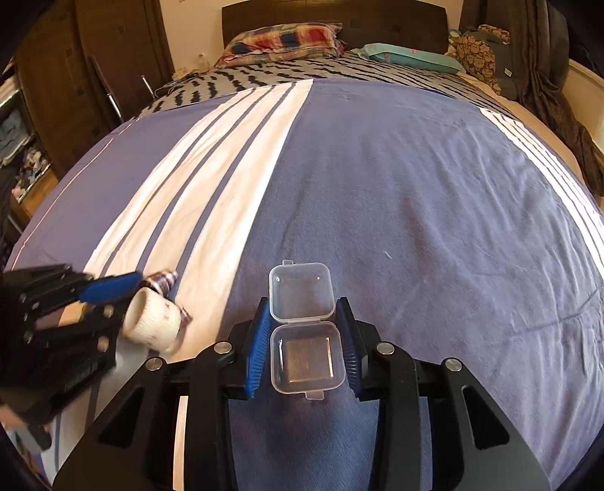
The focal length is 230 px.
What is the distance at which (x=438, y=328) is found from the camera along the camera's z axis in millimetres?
111

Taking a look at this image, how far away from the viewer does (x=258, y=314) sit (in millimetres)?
104

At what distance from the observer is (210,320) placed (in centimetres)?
13.0

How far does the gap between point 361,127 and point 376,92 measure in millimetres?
217

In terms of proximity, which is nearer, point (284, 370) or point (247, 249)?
point (284, 370)

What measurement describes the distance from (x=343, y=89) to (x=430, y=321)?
0.478m

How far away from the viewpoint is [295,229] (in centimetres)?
16.8

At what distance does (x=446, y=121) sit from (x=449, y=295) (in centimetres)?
34.8

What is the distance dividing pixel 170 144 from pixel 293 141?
234mm

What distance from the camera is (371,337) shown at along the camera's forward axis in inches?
3.26

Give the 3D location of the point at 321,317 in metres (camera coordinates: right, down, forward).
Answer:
(0.010, 0.036, 0.116)

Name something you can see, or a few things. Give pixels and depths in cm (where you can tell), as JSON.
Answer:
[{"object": "core", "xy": [153, 321], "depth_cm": 10.4}, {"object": "small clear plastic hinged box", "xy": [307, 358]}, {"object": "wardrobe", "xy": [94, 75]}, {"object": "wrapper", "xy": [164, 281], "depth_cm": 14.1}]

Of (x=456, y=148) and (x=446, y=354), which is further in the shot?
(x=456, y=148)

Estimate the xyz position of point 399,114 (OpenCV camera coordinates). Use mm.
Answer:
(158, -216, 307)

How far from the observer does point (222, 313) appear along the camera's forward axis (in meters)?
0.132

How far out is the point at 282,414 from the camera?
95mm

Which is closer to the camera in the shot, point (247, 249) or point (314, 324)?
point (314, 324)

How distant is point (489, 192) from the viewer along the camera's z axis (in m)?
0.190
